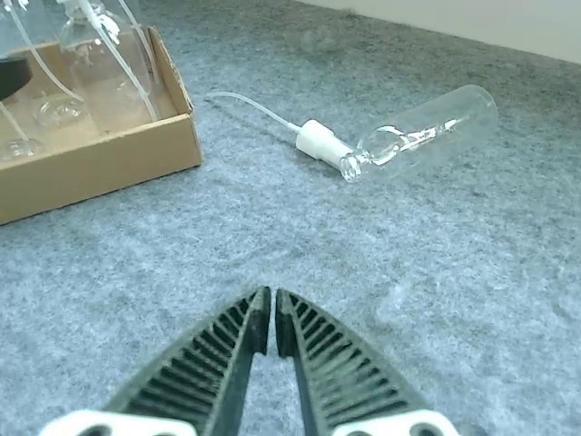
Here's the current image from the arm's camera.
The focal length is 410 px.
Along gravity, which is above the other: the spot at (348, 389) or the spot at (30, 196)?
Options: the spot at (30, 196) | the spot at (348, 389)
the spot at (348, 389)
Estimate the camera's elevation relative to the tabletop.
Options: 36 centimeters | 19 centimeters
19 centimeters
